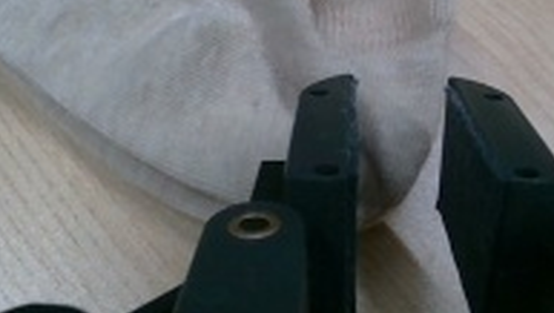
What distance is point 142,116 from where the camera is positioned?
0.10 m

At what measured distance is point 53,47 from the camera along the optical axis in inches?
4.48

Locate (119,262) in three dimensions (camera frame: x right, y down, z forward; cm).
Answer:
(-2.9, 1.9, 12.2)

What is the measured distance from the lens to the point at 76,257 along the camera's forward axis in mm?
123

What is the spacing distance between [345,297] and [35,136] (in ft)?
0.27

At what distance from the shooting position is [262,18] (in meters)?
0.12

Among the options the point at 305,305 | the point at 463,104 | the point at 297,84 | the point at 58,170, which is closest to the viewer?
the point at 305,305

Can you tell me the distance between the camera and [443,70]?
11.4 centimetres

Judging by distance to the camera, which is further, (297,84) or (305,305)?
(297,84)

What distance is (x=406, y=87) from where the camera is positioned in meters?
0.11

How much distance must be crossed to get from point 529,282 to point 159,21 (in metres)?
0.08

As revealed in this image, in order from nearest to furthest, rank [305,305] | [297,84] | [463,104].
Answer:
[305,305]
[463,104]
[297,84]

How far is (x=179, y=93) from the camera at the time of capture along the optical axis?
0.11 meters

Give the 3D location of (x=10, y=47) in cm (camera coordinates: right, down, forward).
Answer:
(-4.7, -2.0, 11.5)

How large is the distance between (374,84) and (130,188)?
0.05m

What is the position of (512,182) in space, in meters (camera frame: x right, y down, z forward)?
(0.027, 0.003, 0.070)

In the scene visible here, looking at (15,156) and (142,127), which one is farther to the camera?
(15,156)

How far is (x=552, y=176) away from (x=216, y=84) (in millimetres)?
58

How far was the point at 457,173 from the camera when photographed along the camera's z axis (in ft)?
0.29

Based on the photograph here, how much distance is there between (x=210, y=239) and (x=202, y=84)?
4.5 cm

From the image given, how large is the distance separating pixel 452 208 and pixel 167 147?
0.150ft

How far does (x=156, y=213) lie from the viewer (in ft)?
0.39

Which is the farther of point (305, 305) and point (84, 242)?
point (84, 242)
